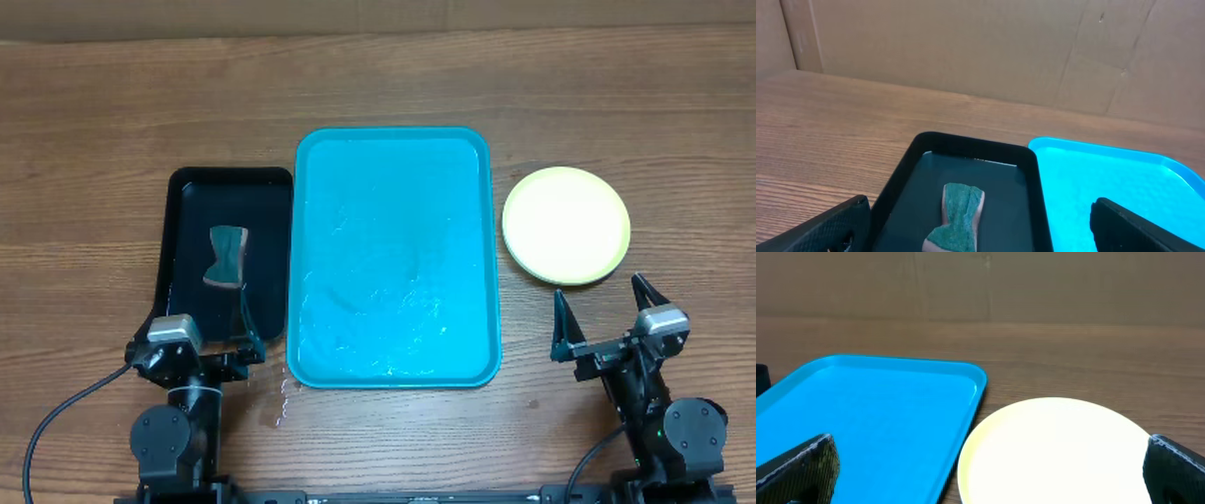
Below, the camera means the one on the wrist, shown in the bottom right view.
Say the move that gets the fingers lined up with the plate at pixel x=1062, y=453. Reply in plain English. I'd say 7.2 cm right and 17.2 cm down.
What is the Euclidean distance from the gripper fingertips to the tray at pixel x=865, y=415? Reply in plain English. That's about 35.2 cm.
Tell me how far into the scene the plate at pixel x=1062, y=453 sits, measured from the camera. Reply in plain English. Maybe 32.2 cm.
